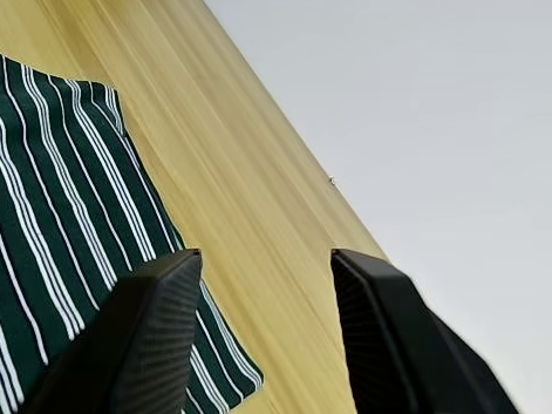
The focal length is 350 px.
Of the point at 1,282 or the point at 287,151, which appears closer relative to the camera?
the point at 1,282

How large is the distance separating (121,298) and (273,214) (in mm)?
385

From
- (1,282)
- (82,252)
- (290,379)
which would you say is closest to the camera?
(1,282)

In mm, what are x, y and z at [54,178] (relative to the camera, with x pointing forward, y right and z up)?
(236, -148, 19)

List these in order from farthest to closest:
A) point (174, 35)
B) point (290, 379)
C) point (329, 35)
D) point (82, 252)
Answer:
point (329, 35) → point (174, 35) → point (290, 379) → point (82, 252)

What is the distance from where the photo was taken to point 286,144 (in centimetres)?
67.0

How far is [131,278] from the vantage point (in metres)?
0.07

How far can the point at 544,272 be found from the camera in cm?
56.6

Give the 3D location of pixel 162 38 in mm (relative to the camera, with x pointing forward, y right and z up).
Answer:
(538, -169, 249)

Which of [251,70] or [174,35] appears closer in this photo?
[174,35]

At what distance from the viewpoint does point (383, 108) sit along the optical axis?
70.1 centimetres

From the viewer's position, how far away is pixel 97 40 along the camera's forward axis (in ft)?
1.28

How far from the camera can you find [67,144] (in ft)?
0.87

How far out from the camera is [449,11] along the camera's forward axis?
0.64 m

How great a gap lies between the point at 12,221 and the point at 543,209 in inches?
26.62

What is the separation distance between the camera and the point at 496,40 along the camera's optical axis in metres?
0.60

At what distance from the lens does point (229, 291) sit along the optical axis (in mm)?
296

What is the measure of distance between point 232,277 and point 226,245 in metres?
0.04

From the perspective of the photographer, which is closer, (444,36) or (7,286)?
(7,286)

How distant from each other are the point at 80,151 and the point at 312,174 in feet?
1.51

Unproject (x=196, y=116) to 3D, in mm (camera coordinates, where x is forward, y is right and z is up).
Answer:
(461, -103, 115)

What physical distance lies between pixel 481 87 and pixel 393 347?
0.68 meters

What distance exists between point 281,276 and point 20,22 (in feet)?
1.09
